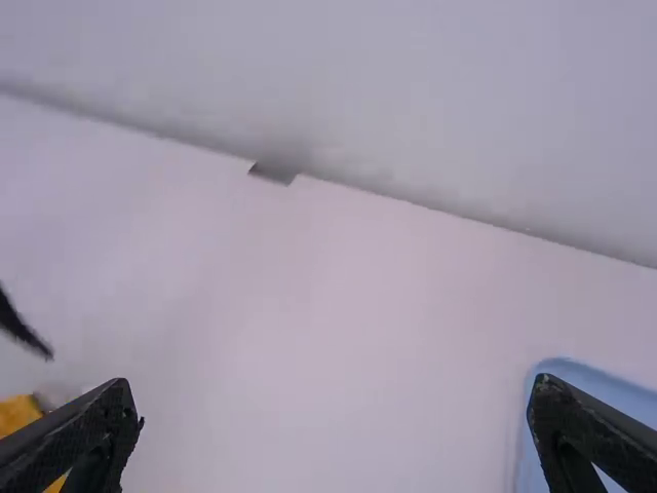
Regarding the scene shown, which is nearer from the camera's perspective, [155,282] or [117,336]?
[117,336]

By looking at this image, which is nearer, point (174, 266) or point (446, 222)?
point (174, 266)

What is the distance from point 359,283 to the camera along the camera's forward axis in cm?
45.0

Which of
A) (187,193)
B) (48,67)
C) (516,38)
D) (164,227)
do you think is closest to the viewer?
(516,38)

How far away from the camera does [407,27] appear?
1.338 feet

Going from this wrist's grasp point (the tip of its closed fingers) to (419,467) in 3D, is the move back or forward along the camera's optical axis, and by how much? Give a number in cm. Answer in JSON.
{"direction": "forward", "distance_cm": 23.6}

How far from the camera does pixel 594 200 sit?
1.535ft

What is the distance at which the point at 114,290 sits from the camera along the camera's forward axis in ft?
1.41

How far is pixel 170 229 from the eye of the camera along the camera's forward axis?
49.1 cm

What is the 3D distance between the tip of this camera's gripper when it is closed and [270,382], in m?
0.30

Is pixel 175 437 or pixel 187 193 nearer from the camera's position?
pixel 175 437

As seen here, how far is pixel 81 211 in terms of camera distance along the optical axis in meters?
0.51

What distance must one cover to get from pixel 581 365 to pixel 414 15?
1.253 feet

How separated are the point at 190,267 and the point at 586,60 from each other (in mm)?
451

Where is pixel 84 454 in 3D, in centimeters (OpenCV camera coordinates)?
(-4.8, 3.9, 7.7)

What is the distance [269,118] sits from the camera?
1.814 ft

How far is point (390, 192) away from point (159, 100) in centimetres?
37.2

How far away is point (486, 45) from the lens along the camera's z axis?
39.4 cm

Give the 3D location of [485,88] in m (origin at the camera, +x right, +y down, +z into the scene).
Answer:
(0.164, -0.172, 0.423)

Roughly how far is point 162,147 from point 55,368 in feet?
1.14

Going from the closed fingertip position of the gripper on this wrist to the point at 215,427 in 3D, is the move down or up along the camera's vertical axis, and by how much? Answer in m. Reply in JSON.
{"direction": "down", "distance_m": 0.117}

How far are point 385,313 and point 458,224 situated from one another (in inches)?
6.83

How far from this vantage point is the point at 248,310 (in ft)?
1.38

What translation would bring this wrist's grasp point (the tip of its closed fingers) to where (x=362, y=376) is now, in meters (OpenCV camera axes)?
(0.031, 0.083, 0.285)

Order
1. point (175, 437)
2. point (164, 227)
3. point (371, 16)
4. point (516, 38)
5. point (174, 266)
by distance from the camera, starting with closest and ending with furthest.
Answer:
point (175, 437) → point (516, 38) → point (371, 16) → point (174, 266) → point (164, 227)

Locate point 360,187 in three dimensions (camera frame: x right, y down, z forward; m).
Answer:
(0.045, -0.092, 0.581)
